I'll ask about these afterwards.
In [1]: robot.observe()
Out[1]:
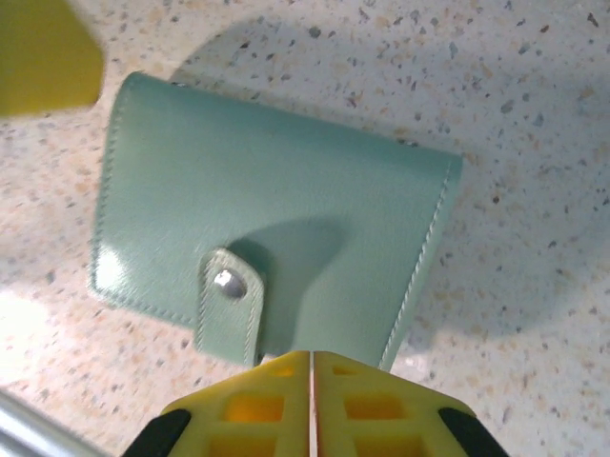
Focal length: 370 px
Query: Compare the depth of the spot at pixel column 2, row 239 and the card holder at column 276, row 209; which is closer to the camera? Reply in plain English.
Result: Should be the card holder at column 276, row 209.
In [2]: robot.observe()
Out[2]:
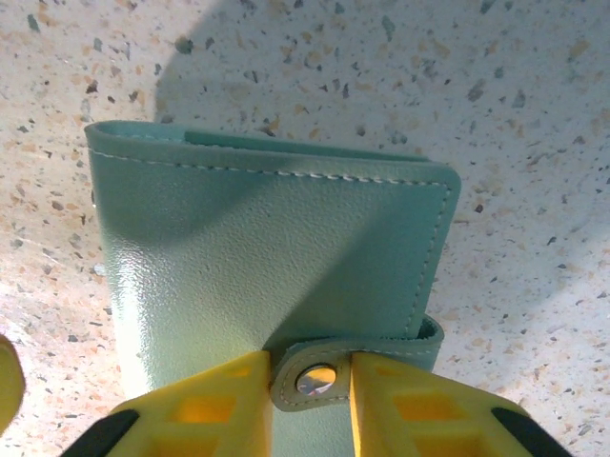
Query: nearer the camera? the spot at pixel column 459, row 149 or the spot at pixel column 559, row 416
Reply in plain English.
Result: That would be the spot at pixel column 459, row 149.
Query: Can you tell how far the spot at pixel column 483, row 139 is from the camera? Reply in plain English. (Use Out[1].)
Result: Maybe 11.3 centimeters.
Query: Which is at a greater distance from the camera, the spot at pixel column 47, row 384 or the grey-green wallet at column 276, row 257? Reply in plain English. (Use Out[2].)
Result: The spot at pixel column 47, row 384 lies farther out.
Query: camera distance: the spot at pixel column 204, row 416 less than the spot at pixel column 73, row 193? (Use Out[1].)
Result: Yes
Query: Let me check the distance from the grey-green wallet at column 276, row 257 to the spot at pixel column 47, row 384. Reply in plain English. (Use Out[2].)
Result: ~9.9 centimeters
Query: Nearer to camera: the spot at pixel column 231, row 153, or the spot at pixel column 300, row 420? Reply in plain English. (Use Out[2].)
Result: That would be the spot at pixel column 231, row 153.
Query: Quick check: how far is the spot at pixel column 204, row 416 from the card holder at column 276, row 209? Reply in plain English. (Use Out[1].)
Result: I get 5.9 centimeters.
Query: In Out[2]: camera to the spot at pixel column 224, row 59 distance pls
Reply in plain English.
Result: I'd say 7.8 centimeters.
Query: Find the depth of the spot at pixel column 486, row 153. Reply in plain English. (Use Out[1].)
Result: It's 11.3 centimeters away.
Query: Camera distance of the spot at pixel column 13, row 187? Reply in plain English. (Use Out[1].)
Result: I'd estimate 14.5 centimeters.
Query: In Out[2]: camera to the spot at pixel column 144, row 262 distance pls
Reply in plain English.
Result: About 8.0 centimeters from the camera.
